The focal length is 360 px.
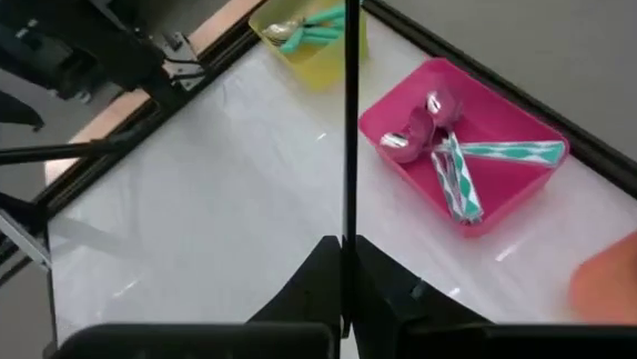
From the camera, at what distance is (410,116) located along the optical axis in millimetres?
459

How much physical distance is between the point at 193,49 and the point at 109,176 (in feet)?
1.002

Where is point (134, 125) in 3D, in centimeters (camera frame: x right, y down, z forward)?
(-37.1, -11.0, 71.1)

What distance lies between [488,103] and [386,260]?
1.201ft

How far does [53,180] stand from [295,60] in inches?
22.74

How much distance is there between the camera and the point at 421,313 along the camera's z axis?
61 millimetres

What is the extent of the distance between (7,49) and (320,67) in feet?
9.057

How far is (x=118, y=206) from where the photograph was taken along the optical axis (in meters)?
0.638

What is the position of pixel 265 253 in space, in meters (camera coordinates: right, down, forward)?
(-0.071, 0.100, 0.478)

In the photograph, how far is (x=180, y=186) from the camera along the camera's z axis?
599mm

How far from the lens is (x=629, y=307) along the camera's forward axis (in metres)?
0.308

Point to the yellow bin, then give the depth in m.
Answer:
[309, 30], 0.555 m

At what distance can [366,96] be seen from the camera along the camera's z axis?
52.9 centimetres

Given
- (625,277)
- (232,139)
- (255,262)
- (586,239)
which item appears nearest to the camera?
(625,277)

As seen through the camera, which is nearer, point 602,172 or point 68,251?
point 602,172

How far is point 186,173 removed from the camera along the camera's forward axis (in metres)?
0.603

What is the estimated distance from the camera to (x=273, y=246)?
47.9cm

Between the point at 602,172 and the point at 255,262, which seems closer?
the point at 602,172
